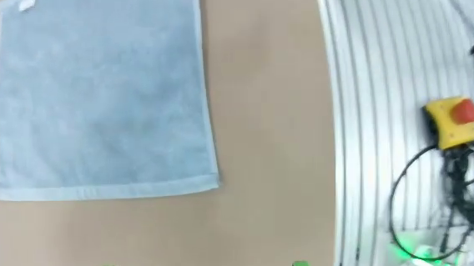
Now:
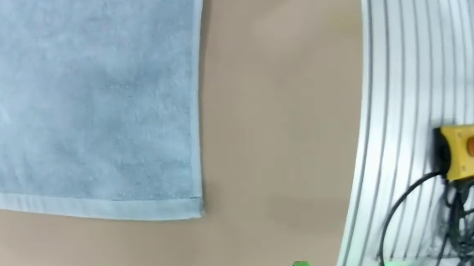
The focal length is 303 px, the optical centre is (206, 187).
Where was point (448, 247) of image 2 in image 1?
[458, 215]
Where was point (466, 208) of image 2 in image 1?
[468, 178]
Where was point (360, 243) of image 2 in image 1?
[370, 218]
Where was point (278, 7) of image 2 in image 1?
[256, 27]
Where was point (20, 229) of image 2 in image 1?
[77, 215]
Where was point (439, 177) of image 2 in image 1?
[435, 150]
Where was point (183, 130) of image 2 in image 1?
[198, 124]
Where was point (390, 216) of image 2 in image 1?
[394, 191]
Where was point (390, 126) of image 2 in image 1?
[380, 111]
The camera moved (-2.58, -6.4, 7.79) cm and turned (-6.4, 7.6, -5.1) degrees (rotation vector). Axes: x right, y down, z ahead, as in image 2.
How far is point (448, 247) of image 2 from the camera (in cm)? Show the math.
Match in image 1: (458, 215)
Lens distortion: too large to triangulate
Estimated depth ≈ 38.7 cm
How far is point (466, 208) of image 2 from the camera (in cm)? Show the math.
Match in image 1: (468, 178)
Lens distortion: too large to triangulate
Estimated depth ≈ 38.7 cm
